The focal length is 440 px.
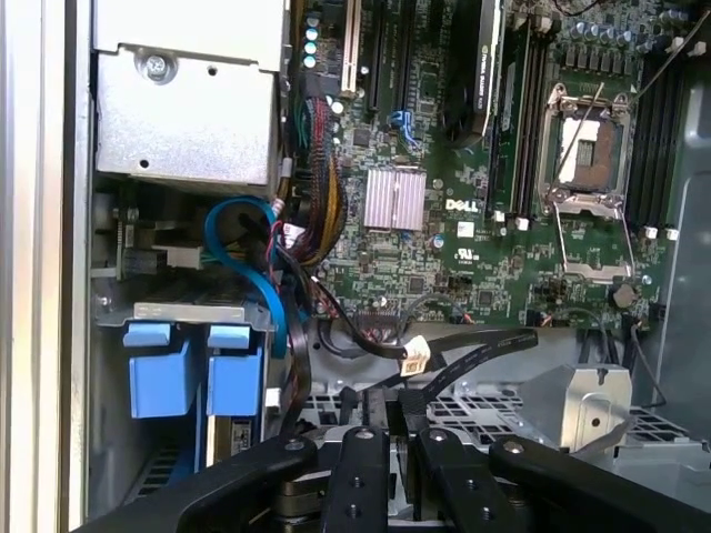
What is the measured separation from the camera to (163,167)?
0.536 feet

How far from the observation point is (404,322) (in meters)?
0.338

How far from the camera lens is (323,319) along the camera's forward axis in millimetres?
329

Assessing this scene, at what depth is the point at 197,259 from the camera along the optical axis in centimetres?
22.9

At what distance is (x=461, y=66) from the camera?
27.6 centimetres

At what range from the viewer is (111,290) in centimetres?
18.9

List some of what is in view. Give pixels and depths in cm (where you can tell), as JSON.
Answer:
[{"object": "black wire", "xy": [489, 345]}, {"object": "white plug", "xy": [413, 358], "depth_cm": 22.9}, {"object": "perforated cage", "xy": [489, 416], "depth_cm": 32.2}, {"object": "motherboard", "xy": [467, 279], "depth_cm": 33.5}]

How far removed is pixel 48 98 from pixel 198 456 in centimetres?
17.0

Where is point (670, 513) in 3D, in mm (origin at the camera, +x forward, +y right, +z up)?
(79, 57, -44)

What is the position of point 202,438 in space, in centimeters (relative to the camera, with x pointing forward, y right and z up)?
(21.3, -7.5, -8.1)

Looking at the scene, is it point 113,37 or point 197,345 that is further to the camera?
point 197,345

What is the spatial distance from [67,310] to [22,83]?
0.078 m

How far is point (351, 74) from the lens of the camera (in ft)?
0.976

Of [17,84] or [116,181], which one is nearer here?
[17,84]

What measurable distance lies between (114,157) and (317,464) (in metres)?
0.130

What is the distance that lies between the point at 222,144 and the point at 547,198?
26.5 cm

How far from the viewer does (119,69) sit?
15.7 cm

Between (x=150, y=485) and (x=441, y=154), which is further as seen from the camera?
(x=441, y=154)
